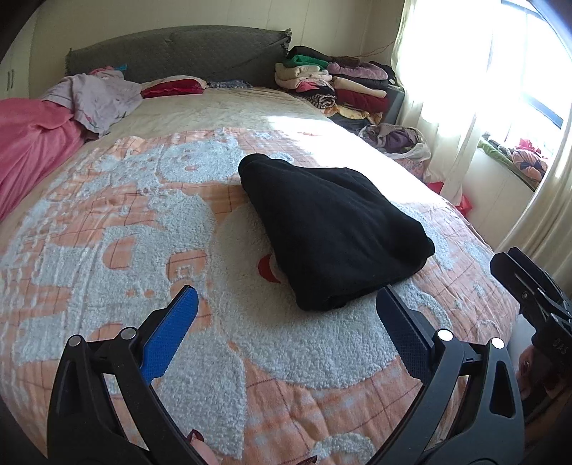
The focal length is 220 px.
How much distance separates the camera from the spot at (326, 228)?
8.7 in
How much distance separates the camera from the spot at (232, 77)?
60.5 in
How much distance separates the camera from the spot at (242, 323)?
7.2 in
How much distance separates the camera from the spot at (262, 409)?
5.0 in
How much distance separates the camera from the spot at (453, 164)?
44.8 in
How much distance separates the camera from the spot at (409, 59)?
51.3 in
